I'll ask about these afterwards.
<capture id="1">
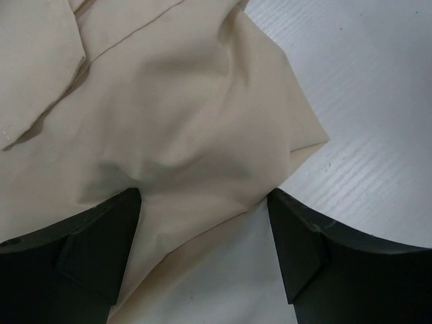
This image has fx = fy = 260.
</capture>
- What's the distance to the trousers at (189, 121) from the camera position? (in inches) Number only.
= 5.1
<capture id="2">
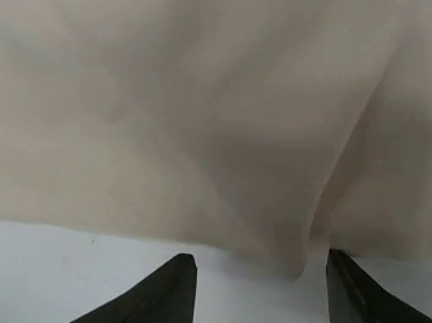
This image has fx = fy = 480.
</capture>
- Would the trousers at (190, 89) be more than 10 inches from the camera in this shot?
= No
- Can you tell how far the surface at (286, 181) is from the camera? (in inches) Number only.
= 5.9
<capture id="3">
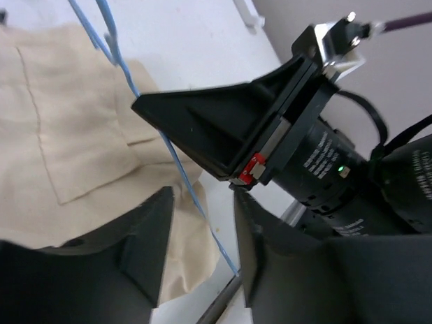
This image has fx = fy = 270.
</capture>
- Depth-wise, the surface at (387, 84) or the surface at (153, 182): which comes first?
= surface at (153, 182)
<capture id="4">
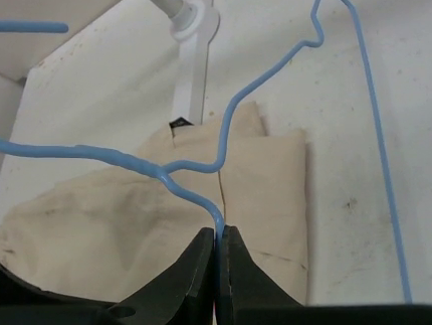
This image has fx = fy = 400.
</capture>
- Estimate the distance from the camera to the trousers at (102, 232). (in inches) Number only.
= 16.0
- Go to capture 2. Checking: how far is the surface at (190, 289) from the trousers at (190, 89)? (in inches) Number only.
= 2.6
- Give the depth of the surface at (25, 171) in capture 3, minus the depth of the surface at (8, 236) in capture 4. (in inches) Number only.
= -13.0
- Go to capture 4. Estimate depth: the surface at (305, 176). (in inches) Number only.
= 12.8
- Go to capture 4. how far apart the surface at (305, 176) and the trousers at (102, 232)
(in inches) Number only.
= 8.4
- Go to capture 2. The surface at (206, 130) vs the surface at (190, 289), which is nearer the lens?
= surface at (190, 289)
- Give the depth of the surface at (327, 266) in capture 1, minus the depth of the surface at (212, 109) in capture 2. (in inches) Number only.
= -3.4
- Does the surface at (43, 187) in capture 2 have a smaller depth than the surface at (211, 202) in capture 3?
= Yes
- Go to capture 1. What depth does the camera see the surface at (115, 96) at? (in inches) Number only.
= 4.8
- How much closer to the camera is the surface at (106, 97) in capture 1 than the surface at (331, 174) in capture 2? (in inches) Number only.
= 0.8
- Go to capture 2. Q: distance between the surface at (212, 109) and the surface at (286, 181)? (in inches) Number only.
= 1.4
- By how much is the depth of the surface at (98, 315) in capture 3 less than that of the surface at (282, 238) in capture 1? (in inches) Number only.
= 2.4
